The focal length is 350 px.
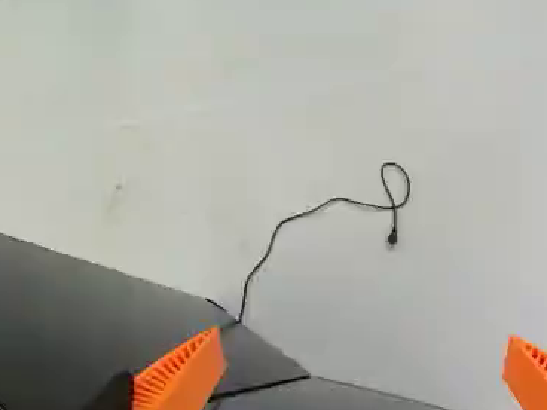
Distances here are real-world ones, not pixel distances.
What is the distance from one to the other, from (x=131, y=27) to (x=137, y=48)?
11.8 cm

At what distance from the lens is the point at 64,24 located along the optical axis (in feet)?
6.02

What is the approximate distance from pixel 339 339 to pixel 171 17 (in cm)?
143.5

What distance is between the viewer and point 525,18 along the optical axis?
1211 mm

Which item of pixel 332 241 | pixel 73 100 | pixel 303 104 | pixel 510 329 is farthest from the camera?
pixel 73 100

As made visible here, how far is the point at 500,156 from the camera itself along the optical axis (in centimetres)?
104.2

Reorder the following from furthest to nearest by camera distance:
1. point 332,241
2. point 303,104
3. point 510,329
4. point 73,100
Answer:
point 73,100 > point 303,104 > point 332,241 > point 510,329

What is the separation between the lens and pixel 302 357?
980 mm

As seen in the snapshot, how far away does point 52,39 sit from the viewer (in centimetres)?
181.4

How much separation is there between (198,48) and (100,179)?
61.0 centimetres

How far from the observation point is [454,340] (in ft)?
2.85

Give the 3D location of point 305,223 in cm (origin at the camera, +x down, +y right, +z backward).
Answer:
(6.1, 10.0, -114.9)

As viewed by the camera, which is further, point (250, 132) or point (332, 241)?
point (250, 132)

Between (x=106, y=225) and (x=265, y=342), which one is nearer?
(x=265, y=342)

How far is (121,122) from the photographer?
1.53 m

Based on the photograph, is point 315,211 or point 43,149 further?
point 43,149

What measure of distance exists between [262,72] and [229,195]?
1.627 feet

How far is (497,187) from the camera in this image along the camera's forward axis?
1005mm

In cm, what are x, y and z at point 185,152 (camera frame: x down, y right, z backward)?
(-17.0, -29.0, -139.7)

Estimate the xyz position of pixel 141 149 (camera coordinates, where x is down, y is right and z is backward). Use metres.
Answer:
(-0.180, -0.441, -1.454)

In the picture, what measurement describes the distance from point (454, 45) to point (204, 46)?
933 mm

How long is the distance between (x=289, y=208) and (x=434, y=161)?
0.50 meters

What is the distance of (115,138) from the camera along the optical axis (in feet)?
4.94
